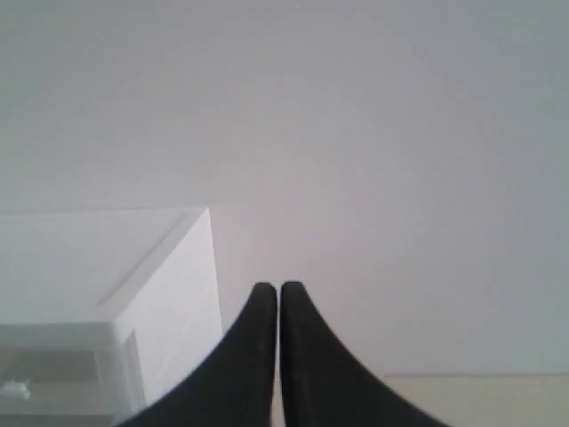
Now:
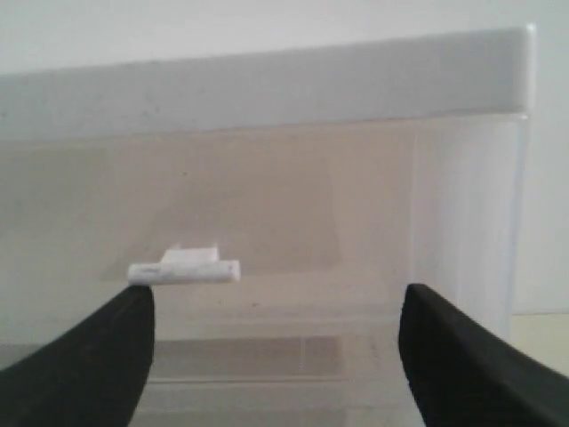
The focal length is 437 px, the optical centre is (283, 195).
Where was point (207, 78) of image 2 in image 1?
[12, 340]
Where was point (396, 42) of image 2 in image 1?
[75, 333]
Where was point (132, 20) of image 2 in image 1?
[54, 194]
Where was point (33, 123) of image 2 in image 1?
out of view
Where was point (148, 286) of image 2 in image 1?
on the gripper
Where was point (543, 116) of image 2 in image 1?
[316, 258]
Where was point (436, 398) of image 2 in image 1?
on the gripper
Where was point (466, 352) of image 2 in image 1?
on the gripper
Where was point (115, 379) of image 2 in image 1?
on the gripper
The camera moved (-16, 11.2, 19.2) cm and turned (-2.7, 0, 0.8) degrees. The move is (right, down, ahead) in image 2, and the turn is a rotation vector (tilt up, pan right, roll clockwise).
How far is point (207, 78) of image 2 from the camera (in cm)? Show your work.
Match in image 1: (12, 340)
Lens distortion: small
Corrected for the turn = (12, 340) rotated by (2.7, 0, -0.8) degrees = (18, 321)
Disparity in y = 321 - 78 = 243 px
Pixels from centre = 321 - 195 = 126 px
Depth = (focal length * move down - pixels from centre * move ahead) / disparity = (437 * 11.2 - 126 * 19.2) / 243 = (4894.4 - 2419.2) / 243 = 2475.2 / 243 = 10.2 cm
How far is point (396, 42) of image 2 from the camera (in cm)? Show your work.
Match in image 1: (75, 333)
Lens distortion: small
Corrected for the turn = (75, 333) rotated by (2.7, 0, -0.8) degrees = (80, 314)
Disparity in x = 80 - 396 = -316 px
Pixels from centre = 80 - 283 = -203 px
Depth = (focal length * move right - pixels from centre * move ahead) / disparity = (437 * (-16) - (-203) * 19.2) / (-316) = (-6992 - (-3897.6)) / (-316) = -3094.4 / (-316) = 9.8 cm
